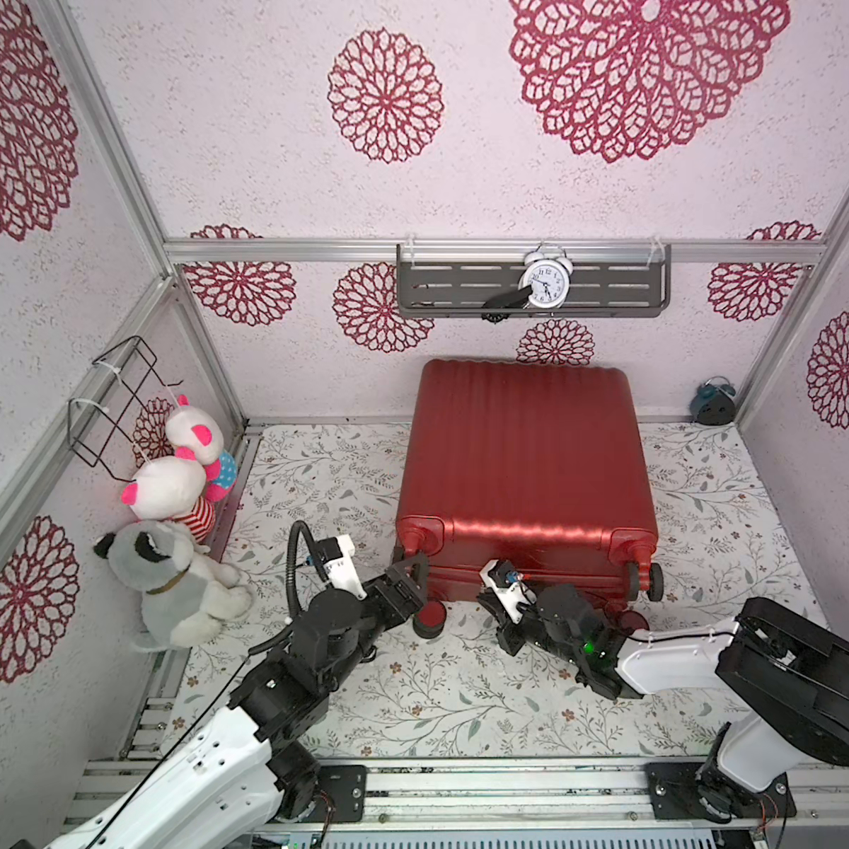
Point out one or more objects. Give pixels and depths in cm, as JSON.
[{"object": "white pink plush toy", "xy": [196, 435], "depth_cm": 93.7}, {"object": "grey white plush dog", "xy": [180, 583], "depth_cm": 84.5}]
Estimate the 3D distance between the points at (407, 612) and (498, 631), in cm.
15.9
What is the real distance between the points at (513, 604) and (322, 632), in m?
0.306
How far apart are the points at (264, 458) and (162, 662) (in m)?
0.450
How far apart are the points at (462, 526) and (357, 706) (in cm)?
34.7
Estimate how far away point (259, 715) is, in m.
0.539
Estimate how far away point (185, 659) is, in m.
0.892
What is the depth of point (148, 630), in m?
0.870
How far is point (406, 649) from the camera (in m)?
0.896
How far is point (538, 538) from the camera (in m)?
0.763
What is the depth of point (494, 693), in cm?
84.8
